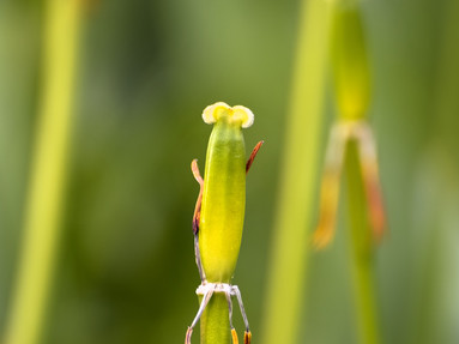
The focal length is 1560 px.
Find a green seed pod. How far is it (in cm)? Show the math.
Location: (223, 191)
Opposite edges: (218, 282), (228, 107)
Apparent size = √((228 - 218)² + (282 - 107)²) = 175 px
Physical size ≈ 3.2 cm
Distance from the camera = focal length × physical size / apparent size = 1560 × 3.2 / 175 = 28.5 cm
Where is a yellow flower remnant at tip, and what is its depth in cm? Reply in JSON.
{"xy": [228, 114], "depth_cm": 28.8}
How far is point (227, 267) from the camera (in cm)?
29.2
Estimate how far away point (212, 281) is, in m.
0.287
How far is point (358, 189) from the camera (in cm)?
38.1
